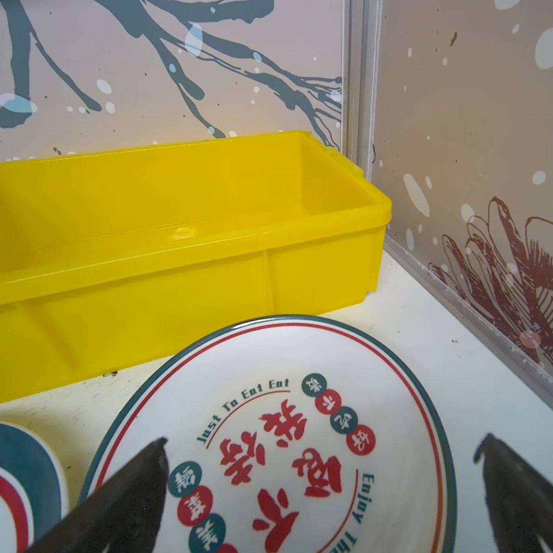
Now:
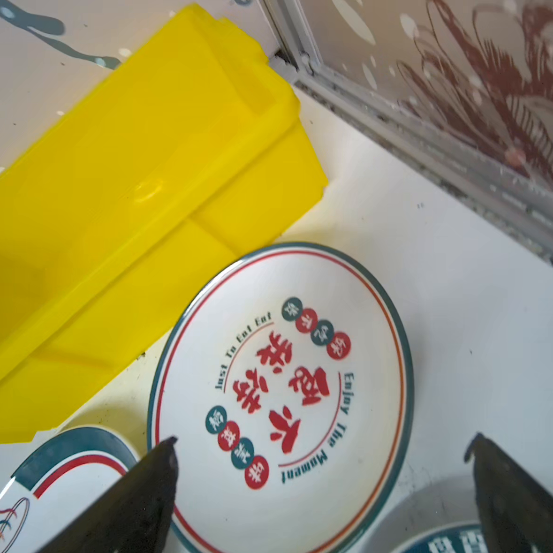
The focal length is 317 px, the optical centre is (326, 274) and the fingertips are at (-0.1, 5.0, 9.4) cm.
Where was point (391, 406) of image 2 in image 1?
[424, 526]
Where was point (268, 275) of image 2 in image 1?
[298, 342]
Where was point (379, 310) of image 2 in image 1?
[419, 413]
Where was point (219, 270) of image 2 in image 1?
[251, 317]
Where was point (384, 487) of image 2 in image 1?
out of view
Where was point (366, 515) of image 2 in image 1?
out of view
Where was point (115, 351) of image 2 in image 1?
[92, 353]
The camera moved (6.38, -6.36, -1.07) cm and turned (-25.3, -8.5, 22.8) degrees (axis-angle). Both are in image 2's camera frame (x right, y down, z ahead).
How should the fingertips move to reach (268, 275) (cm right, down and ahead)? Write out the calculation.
Match in image 1: (298, 342)
Lens distortion: small
With the camera's turn undone = (298, 342) rotated by (25.3, 8.5, -22.8) degrees = (345, 199)
Disparity in x = 345 − 268 = 77 px
Pixels from centre = 345 − 326 = 19 px
Depth = (focal length × move right − pixels from centre × move ahead) ÷ disparity = (317 × 6.38 − 19 × (-1.07)) ÷ 77 = (2022.46 − (-20.33)) ÷ 77 = 2042.79 ÷ 77 = 26.5 cm
Right of the camera = (x − centre x) × depth ÷ focal length = (268 − 326) × 26.5 ÷ 317 = -4.8 cm
Down from the camera = (y − centre y) × depth ÷ focal length = (275 − 274) × 26.5 ÷ 317 = 0.1 cm
Offset = (right, down, depth) − fingertips = (-4.8, 0.1, 26.5) − (-0.1, 5.0, 9.4) = (-4.7, -4.9, 17.1) cm
Between the fingers? no
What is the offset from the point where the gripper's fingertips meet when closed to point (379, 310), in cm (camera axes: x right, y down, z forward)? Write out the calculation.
Match in image 1: (419, 413)
Lens distortion: small
With the camera's turn undone = (419, 413) rotated by (25.3, 8.5, -22.8) degrees = (485, 217)
Disparity in x = 485 − 379 = 106 px
Pixels from centre = 485 − 326 = 159 px
Depth = (focal length × move right − pixels from centre × move ahead) ÷ disparity = (317 × 6.38 − 159 × (-1.07)) ÷ 106 = (2022.46 − (-170.13)) ÷ 106 = 2192.59 ÷ 106 = 20.7 cm
Right of the camera ≈ 3.5 cm
Down from the camera ≈ 2.2 cm
Offset = (right, down, depth) − fingertips = (3.5, 2.2, 20.7) − (-0.1, 5.0, 9.4) = (3.6, -2.8, 11.3) cm
Between the fingers? no
